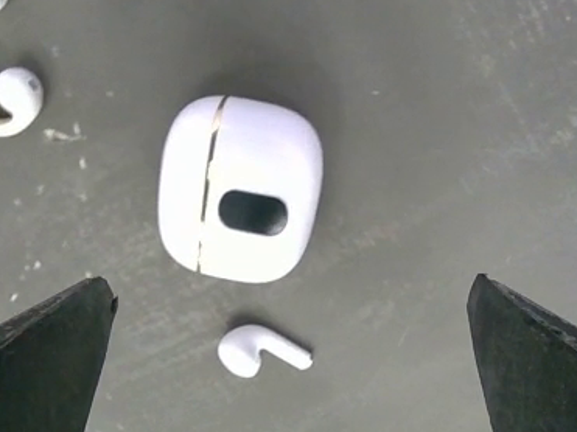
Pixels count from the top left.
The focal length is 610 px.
the charging case - width ... 4.4 cm
nearest to cam (the charging case|the seated earbud located at <240, 347>) ... The charging case
true distance the seated earbud located at <240, 347> to the charging case located at <240, 171> ... 6.9 cm
